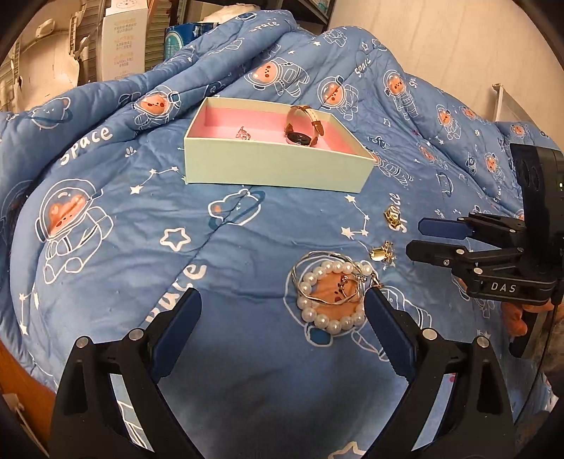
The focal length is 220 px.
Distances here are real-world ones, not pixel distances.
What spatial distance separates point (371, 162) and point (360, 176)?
0.069ft

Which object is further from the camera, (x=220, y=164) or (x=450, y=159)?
(x=450, y=159)

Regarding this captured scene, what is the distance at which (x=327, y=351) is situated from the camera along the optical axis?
11.7cm

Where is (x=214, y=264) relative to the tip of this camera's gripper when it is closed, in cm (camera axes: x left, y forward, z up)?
(4.6, 1.4, 0.9)

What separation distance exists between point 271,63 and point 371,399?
1.502 feet

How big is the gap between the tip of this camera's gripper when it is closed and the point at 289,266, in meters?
0.028

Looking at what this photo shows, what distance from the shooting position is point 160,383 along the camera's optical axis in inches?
3.10

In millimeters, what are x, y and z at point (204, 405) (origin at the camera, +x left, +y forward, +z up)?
(39, 78, -91)

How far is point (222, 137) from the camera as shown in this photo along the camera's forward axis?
0.904ft

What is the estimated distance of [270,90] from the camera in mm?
326

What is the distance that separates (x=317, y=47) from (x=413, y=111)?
0.301m

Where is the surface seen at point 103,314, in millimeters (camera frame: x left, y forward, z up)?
(109, 92, -53)

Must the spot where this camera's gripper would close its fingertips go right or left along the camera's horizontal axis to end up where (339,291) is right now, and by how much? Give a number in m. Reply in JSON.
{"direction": "right", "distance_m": 0.043}

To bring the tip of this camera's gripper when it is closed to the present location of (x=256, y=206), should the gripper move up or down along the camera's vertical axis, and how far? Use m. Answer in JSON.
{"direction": "up", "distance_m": 0.054}

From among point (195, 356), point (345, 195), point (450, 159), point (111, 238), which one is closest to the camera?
point (195, 356)

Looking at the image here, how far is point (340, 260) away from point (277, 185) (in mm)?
101

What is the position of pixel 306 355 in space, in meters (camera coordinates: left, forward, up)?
(-0.015, 0.113, -0.076)

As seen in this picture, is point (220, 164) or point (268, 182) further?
point (268, 182)

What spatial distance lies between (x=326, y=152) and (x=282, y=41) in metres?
0.364

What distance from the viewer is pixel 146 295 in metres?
0.113

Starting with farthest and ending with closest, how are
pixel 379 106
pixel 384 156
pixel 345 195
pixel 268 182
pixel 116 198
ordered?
pixel 379 106
pixel 384 156
pixel 345 195
pixel 268 182
pixel 116 198

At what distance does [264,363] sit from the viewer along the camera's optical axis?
0.344 ft

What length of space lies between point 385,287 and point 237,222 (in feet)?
0.446

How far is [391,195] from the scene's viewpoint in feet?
0.869

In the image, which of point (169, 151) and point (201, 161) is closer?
point (201, 161)

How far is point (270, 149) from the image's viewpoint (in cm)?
18.8

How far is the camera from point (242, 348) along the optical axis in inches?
4.29
